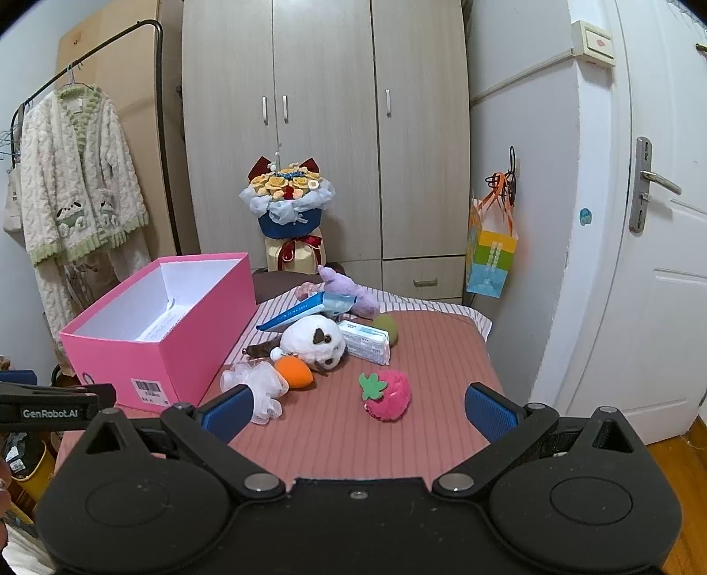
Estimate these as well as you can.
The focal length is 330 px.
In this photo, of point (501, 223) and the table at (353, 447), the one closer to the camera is the table at (353, 447).
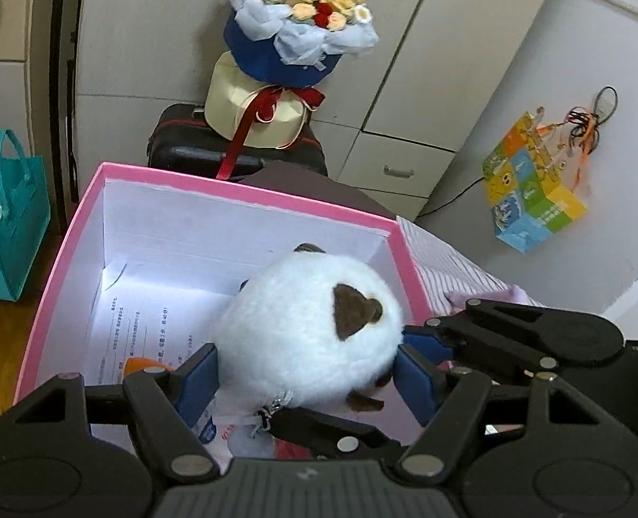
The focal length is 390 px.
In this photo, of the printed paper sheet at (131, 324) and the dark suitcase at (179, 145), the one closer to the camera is the printed paper sheet.
